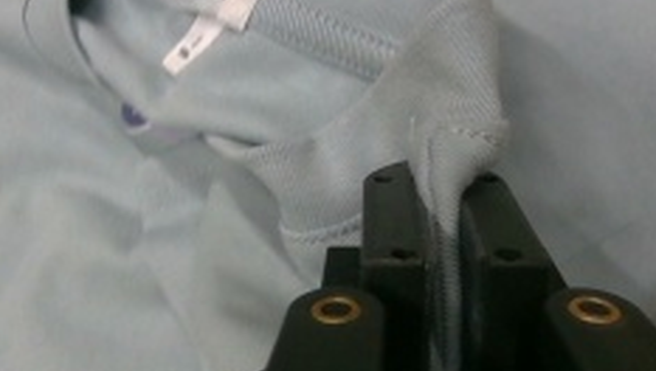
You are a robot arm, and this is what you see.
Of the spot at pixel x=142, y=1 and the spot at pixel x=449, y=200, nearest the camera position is the spot at pixel x=449, y=200.
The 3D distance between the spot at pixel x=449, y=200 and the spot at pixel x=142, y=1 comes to 12.0 centimetres.
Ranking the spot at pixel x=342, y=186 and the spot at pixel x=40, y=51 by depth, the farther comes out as the spot at pixel x=40, y=51.
